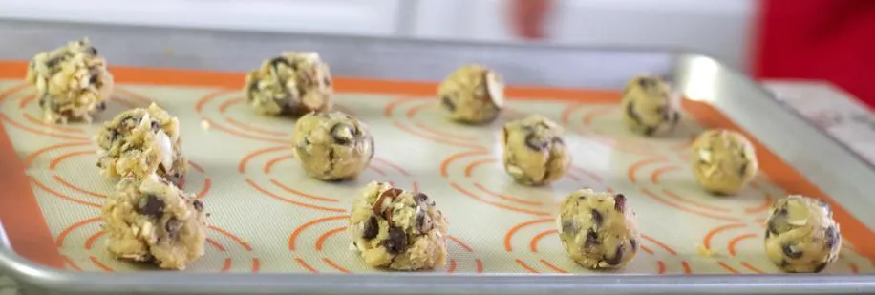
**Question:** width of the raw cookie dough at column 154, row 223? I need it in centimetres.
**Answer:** 4.7 cm

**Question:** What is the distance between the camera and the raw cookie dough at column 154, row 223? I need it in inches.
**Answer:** 29.8 in

